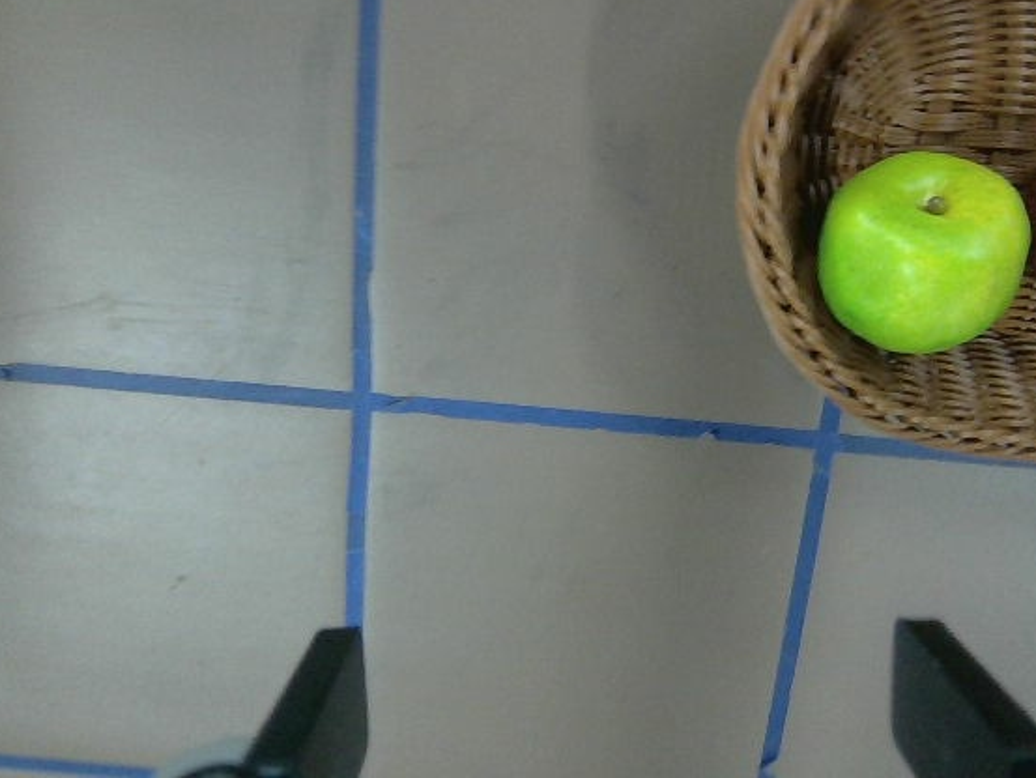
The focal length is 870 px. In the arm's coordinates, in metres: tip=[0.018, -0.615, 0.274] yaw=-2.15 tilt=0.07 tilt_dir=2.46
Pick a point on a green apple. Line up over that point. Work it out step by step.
Green apple: pixel (922, 253)
Where the gripper would land: (588, 348)
Offset right in the image ~ 0.126 m
Offset up in the image ~ 0.052 m
Image right, in the arm's axes = (cos(yaw), sin(yaw)) = (cos(-2.15), sin(-2.15)) = (-0.547, -0.837)
Image up, in the arm's axes = (-sin(yaw), cos(yaw)) = (0.837, -0.547)
Move = offset right * image right + offset up * image up = 0.126 * (-0.547, -0.837) + 0.052 * (0.837, -0.547) = (-0.025, -0.134) m
Goal = tip + move = (0.018, -0.615) + (-0.025, -0.134) = (-0.007, -0.749) m
Length of the move = sqrt((-0.025)**2 + (-0.134)**2) = 0.136 m
Already lined up (within 0.02 m)? 0.136 >= 0.02, so no
